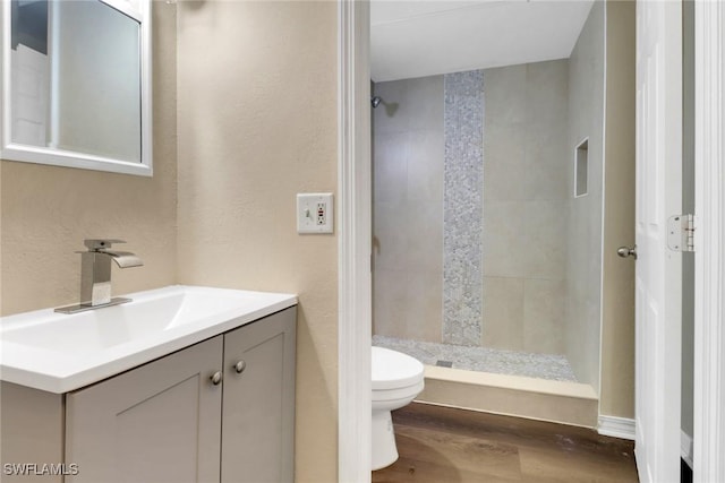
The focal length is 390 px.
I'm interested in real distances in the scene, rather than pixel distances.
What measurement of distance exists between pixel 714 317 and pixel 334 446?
3.36 feet

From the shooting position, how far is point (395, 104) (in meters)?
3.27

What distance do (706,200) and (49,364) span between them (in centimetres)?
134

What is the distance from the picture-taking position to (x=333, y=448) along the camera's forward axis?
117 centimetres

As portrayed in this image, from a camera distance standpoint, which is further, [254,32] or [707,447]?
[254,32]

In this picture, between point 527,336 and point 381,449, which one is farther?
point 527,336

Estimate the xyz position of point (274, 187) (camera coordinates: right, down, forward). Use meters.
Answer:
(-0.28, -0.17, 1.23)

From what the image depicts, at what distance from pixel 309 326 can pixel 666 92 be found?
120 centimetres

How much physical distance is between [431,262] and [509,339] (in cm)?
84

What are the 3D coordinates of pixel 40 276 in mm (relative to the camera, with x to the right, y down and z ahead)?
(-800, 87, 964)

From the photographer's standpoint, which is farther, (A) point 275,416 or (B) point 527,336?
(B) point 527,336

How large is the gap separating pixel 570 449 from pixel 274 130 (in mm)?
1895

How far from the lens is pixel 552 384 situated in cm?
216

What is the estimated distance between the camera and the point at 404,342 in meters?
3.25

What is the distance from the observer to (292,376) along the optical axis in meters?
1.18

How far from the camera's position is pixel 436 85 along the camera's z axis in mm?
3145

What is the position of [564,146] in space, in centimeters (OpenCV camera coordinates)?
(146, -69, 280)

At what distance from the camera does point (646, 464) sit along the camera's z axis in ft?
4.50

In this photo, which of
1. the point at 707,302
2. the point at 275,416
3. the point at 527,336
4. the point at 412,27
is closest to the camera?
the point at 707,302

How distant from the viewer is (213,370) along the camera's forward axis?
2.82 ft

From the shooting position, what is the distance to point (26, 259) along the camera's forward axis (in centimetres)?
94

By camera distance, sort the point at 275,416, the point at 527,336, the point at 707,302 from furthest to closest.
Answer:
the point at 527,336 > the point at 275,416 > the point at 707,302

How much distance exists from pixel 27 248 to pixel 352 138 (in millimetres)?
868
